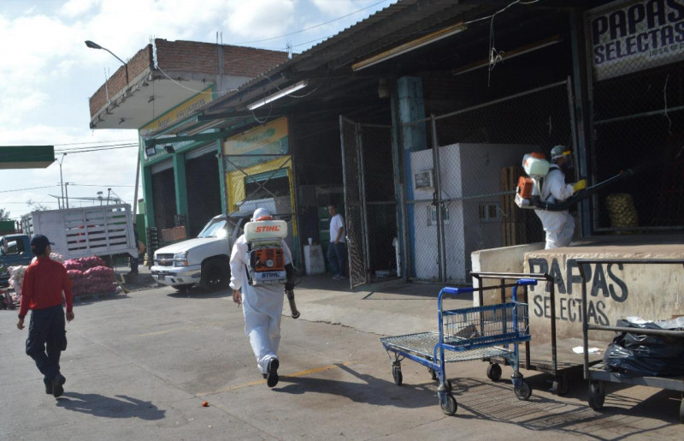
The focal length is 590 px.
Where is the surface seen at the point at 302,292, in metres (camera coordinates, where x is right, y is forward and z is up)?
(-0.86, 12.84, -1.55)

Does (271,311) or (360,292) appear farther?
(360,292)

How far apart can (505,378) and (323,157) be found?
11554 millimetres

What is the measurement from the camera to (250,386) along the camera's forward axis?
6129 millimetres

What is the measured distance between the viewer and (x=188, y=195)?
923 inches

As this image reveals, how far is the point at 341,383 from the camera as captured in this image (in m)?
6.11

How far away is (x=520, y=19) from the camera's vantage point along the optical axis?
31.4ft

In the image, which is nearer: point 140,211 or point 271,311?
point 271,311

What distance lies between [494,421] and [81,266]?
14.1m

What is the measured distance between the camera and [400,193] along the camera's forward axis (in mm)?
12031

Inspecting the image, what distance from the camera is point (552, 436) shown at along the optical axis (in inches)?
167

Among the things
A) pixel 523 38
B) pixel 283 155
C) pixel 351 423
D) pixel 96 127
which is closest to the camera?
pixel 351 423

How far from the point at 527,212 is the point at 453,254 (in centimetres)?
154

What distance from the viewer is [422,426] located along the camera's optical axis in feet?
15.2

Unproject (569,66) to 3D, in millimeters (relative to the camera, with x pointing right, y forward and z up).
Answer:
(4928, 12883, 3341)

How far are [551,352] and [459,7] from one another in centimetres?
553

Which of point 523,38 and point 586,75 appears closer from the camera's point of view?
point 586,75

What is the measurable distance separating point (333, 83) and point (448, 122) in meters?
2.62

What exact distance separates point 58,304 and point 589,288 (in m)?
5.62

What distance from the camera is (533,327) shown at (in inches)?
260

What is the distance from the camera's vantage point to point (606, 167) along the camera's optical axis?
10.5 meters

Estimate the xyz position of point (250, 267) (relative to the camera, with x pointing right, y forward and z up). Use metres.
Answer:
(-0.98, 6.34, -0.50)

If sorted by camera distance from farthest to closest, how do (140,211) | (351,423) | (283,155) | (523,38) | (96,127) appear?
(140,211) → (96,127) → (283,155) → (523,38) → (351,423)
